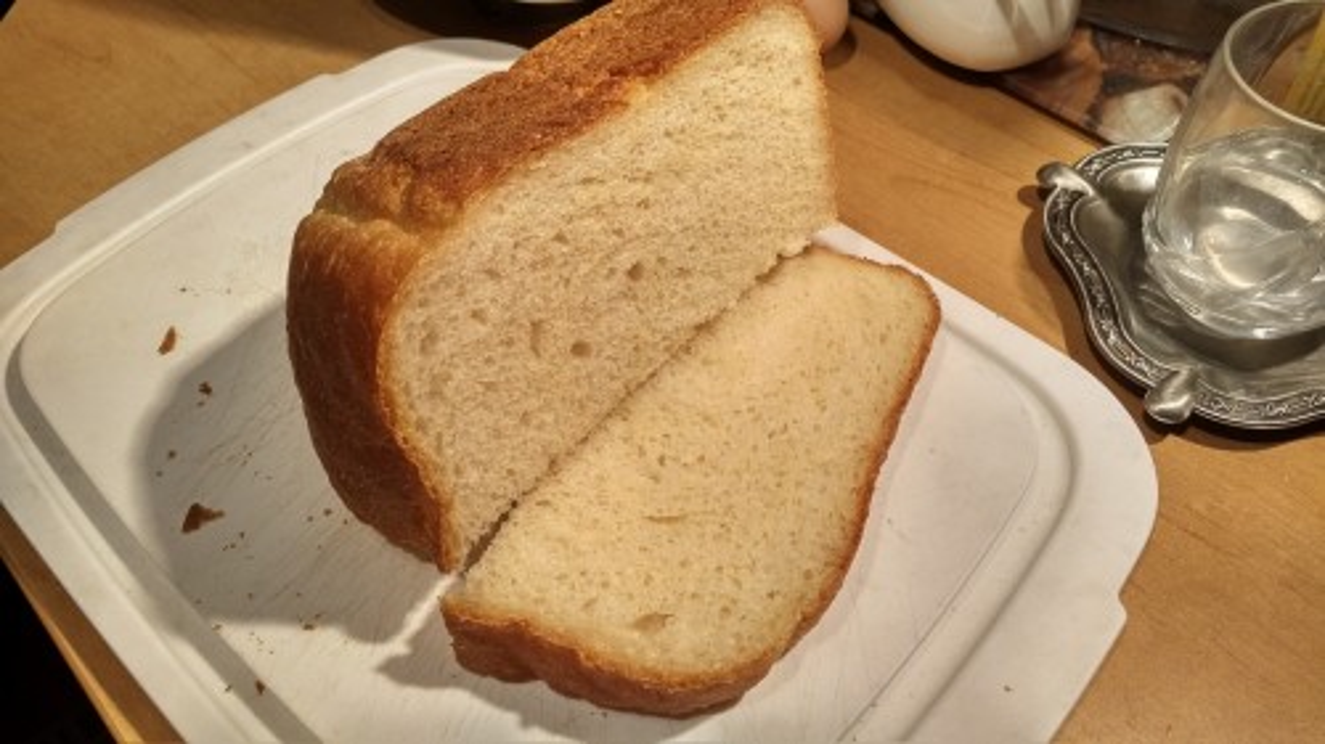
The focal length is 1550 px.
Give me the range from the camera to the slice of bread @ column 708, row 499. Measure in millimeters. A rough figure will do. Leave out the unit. 346
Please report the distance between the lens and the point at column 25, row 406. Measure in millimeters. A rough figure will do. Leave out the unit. 372
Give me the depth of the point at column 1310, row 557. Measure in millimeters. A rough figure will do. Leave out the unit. 359
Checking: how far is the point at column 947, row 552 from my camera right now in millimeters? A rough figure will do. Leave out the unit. 348
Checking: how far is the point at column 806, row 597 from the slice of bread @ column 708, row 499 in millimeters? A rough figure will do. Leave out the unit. 32
